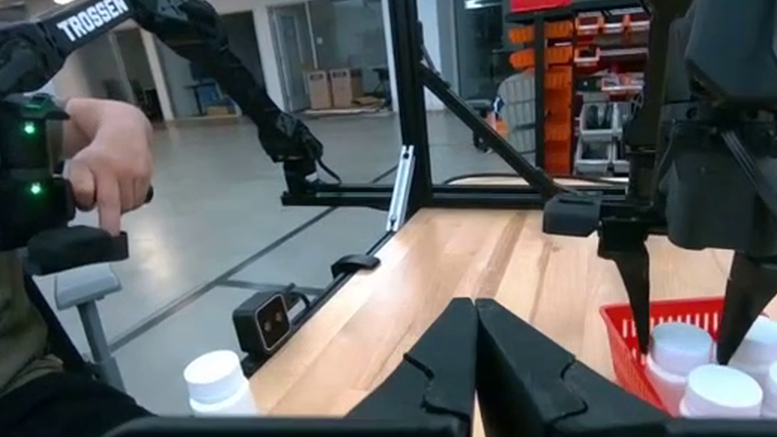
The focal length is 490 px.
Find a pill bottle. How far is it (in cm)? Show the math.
Position in the image: (723, 391)
Edges: (686, 391), (762, 391)
Size in pixels = 762 - 686 = 76 px
True size ≈ 4.0 cm
Depth = focal length · true size / size in pixels = 490 · 4.0 / 76 = 25.8 cm
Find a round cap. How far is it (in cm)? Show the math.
Position in the image: (680, 349)
Edges: (650, 349), (711, 349)
Size in pixels = 711 - 650 = 61 px
True size ≈ 3.6 cm
Depth = focal length · true size / size in pixels = 490 · 3.6 / 61 = 28.9 cm
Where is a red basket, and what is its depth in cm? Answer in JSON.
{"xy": [625, 353], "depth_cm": 31.7}
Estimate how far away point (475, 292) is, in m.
0.54
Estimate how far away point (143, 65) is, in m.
4.78
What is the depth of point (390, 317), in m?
0.51
